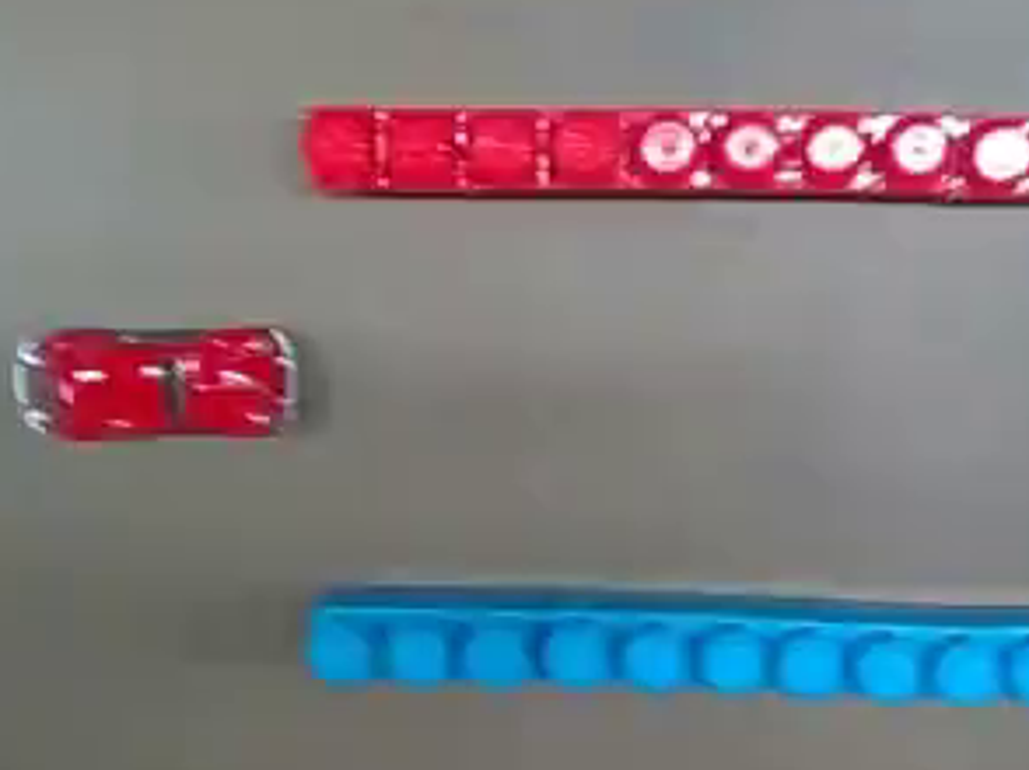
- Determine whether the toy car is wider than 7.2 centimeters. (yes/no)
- No.
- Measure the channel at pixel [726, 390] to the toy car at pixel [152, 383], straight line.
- 23.3 centimeters.
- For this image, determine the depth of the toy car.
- 54.4 centimeters.
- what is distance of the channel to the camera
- 57.1 centimeters.
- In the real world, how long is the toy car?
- 12.2 centimeters.
